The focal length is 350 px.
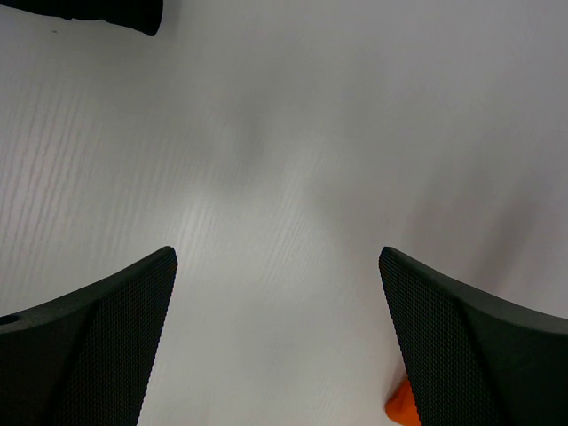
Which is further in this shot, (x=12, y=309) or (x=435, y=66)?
(x=435, y=66)

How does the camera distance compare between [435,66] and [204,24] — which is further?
[435,66]

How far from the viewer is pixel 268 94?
244 millimetres

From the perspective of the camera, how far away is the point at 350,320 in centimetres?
32.3

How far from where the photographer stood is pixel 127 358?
10.5cm

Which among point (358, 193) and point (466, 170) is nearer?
point (358, 193)

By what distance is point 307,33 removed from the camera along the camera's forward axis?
238mm

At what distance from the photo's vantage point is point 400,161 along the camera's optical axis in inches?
11.33

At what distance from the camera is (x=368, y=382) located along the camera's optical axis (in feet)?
1.161

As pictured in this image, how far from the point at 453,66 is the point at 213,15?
0.617 ft

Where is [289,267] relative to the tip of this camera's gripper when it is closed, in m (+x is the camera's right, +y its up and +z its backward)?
(0.007, -0.025, -0.140)

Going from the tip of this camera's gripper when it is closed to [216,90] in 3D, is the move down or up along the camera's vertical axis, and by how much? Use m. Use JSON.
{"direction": "up", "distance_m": 0.102}

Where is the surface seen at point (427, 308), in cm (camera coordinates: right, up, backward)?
(4.4, -2.9, -10.7)

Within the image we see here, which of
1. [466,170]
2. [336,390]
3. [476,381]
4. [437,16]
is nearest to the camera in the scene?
[476,381]

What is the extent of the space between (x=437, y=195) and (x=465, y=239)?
0.060 metres

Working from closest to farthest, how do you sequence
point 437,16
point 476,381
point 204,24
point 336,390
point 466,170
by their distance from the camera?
point 476,381
point 204,24
point 437,16
point 466,170
point 336,390

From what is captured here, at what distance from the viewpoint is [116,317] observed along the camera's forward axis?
98mm

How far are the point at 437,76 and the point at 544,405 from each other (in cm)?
26.6

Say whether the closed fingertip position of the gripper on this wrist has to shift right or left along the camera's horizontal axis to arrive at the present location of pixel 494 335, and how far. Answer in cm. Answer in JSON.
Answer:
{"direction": "right", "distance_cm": 4.8}

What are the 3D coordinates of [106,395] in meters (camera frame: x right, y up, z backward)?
(-0.048, -0.049, -0.093)

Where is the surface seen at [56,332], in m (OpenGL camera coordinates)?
(-0.048, -0.025, -0.072)

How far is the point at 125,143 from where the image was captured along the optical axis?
22.8cm

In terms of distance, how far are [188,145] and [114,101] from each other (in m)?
0.052

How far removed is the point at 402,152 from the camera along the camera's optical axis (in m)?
0.285

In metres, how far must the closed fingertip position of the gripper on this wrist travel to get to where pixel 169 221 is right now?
0.130

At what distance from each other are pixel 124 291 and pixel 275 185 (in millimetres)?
172

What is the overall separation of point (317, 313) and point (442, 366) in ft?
0.717
